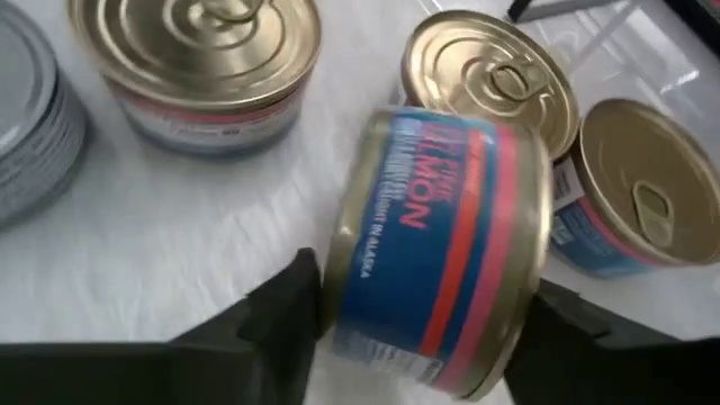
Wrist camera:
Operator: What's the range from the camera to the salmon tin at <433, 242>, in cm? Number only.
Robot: 8
